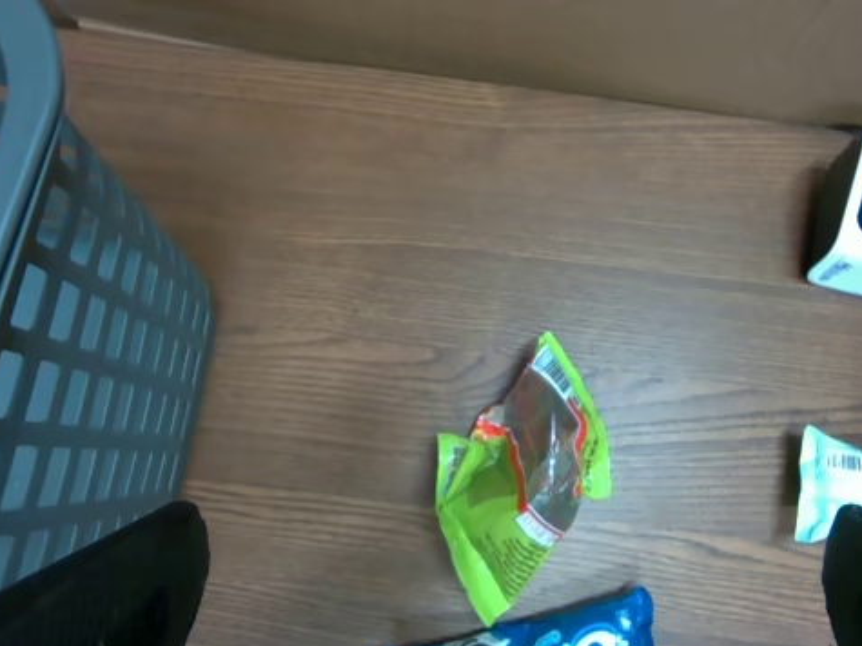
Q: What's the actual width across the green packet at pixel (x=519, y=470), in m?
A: roughly 0.102m
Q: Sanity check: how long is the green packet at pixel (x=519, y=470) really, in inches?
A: roughly 5.7in
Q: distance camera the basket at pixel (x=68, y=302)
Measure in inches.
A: roughly 10.6in
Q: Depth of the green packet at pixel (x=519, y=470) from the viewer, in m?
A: roughly 0.407m
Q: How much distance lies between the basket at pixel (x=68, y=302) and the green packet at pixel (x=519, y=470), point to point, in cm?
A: roughly 27.5cm
